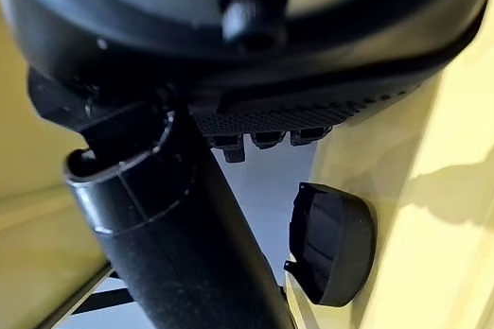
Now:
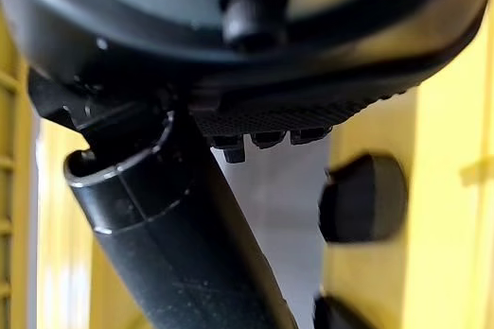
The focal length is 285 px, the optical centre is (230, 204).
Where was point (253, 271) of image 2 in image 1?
on the gripper
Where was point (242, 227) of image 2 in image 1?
on the gripper
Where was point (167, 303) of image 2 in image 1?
on the gripper
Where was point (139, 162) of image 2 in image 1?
on the gripper
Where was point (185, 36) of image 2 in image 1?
on the gripper
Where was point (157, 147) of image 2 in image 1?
on the gripper
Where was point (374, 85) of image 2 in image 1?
on the gripper
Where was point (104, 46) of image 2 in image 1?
on the gripper
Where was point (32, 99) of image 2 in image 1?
on the gripper
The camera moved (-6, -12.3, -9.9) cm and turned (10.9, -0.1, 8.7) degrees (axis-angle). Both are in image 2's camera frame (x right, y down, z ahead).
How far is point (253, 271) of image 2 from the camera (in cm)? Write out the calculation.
Match in image 1: it moves with the camera, so can't triangulate
Depth ≈ 7.1 cm
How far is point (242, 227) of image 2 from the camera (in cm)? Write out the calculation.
Match in image 1: it moves with the camera, so can't triangulate
Depth ≈ 7.1 cm
